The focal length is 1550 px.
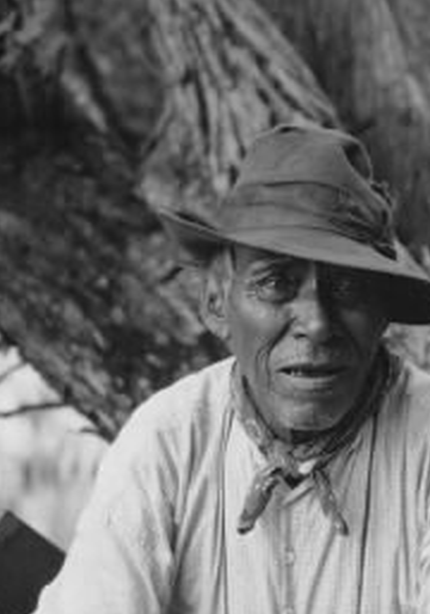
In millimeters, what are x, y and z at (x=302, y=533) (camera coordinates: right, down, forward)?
(144, 374, 2546)

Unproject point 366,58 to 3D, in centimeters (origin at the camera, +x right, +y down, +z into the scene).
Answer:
(43, -70, 444)

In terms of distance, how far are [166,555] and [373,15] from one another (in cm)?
238

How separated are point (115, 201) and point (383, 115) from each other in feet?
2.61

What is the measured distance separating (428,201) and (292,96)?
0.47 m

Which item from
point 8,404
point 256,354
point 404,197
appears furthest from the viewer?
point 8,404

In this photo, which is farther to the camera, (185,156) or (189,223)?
(185,156)

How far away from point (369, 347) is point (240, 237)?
0.89ft

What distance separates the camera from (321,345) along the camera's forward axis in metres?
2.40

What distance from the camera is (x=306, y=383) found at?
2.43 metres

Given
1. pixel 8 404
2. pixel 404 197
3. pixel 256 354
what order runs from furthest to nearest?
pixel 8 404 → pixel 404 197 → pixel 256 354

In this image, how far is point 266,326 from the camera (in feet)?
8.00

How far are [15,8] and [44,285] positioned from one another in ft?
2.75

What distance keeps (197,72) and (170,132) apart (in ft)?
0.67

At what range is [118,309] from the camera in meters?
4.21

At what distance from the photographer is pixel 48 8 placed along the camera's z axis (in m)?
4.83

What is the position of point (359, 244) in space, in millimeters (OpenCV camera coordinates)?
(225, -97, 2429)

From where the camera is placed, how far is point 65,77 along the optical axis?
4.93 meters

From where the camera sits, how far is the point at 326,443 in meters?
2.53

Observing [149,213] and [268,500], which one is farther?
[149,213]

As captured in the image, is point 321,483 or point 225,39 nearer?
point 321,483

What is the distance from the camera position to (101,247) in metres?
4.34

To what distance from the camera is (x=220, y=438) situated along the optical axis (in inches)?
103
